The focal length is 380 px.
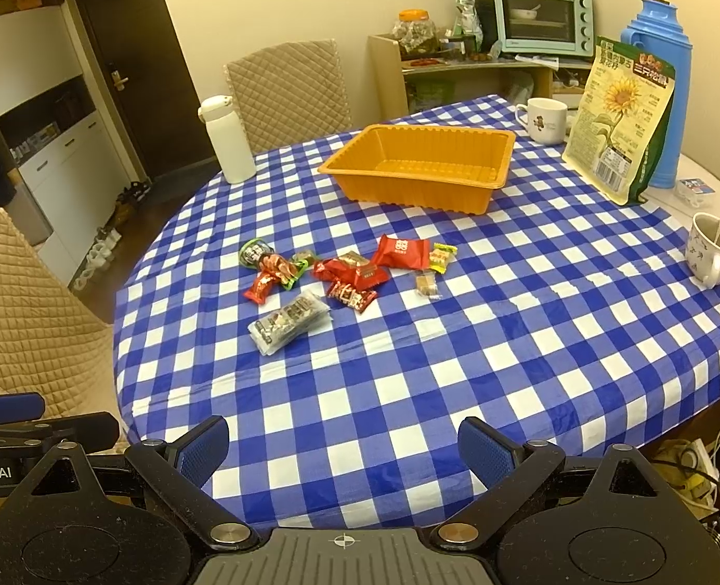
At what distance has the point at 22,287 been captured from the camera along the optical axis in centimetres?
73.9

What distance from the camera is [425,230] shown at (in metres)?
0.52

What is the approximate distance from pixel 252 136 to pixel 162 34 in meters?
2.05

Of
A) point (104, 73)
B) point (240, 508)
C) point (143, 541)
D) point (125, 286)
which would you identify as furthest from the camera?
point (104, 73)

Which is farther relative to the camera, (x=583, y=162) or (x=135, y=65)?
(x=135, y=65)

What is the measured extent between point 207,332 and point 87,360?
78.3 centimetres

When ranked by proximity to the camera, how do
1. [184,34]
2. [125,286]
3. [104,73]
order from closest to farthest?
[125,286]
[184,34]
[104,73]

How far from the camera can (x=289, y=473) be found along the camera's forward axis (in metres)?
0.30

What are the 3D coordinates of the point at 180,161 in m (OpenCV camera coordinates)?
(-1.564, -1.192, 3.038)

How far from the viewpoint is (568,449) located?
289 mm

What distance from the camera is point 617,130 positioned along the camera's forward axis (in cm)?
49.0

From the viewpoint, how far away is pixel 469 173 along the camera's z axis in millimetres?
628

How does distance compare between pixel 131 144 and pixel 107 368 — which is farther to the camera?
pixel 131 144

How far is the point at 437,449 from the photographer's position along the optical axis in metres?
0.30

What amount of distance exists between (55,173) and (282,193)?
7.427 ft

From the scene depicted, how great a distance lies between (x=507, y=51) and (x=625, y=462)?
1.55 metres

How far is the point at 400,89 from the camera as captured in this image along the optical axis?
3.976 feet

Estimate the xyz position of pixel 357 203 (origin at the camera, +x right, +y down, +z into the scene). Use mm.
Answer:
(-3, -140, 603)

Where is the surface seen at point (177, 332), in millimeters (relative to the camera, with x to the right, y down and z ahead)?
(-234, 48, 457)

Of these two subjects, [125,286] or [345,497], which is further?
[125,286]

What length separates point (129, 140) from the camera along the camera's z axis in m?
2.78

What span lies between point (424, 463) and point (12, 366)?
972 millimetres

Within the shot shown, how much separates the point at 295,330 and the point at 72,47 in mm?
3375
